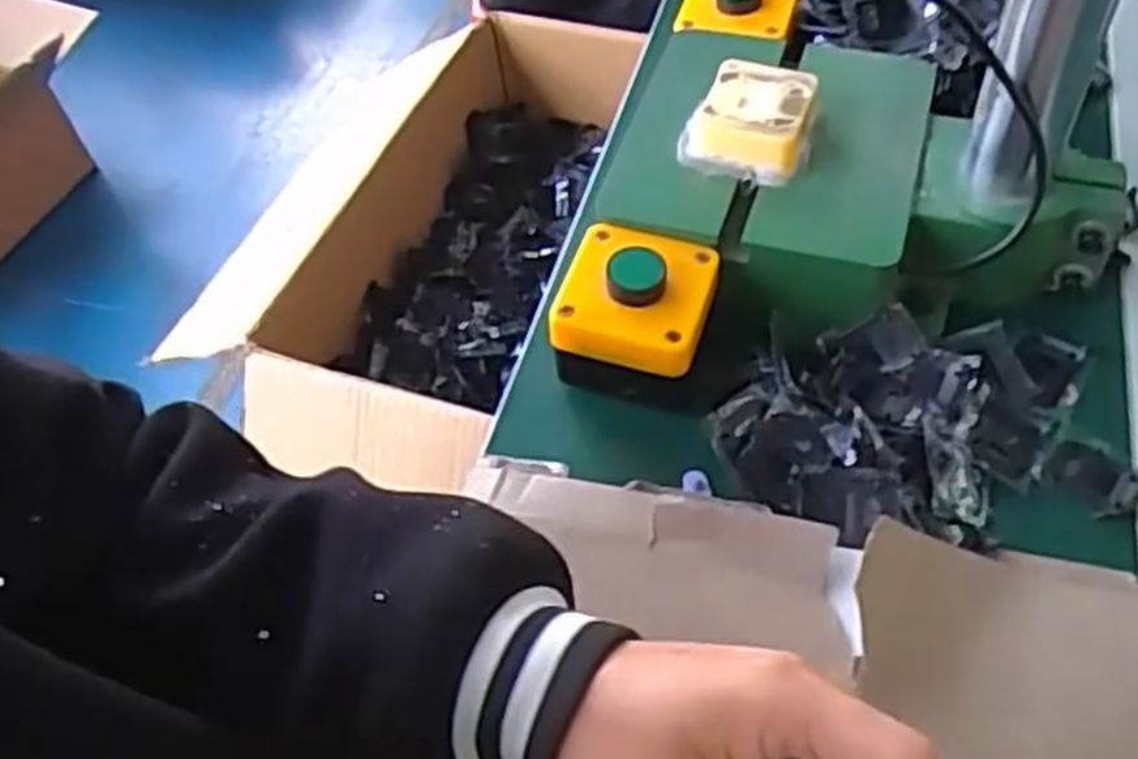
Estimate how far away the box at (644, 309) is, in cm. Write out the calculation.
Endpoints: (646, 231), (606, 388)
Physical size: about 7.9 cm
Size in pixels = sqrt((646 - 606)^2 + (388 - 231)^2) = 162 px
Focal length: about 1000 px
Distance from the camera = focal length * physical size / size in pixels = 1000 * 7.9 / 162 = 48.8 cm
